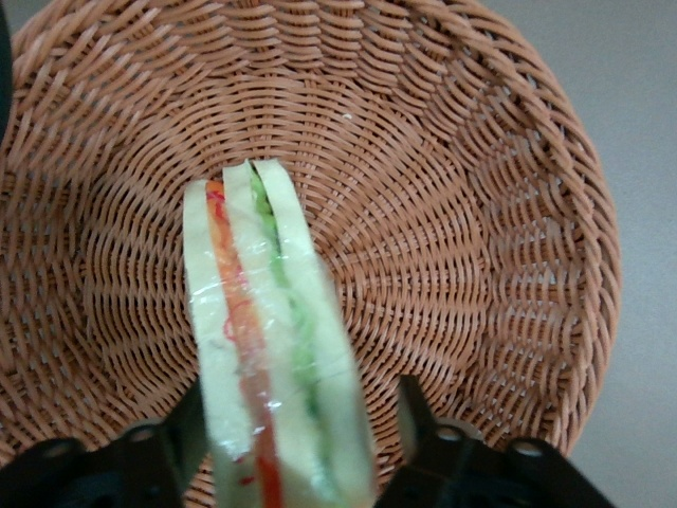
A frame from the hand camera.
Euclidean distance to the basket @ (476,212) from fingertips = 5 in
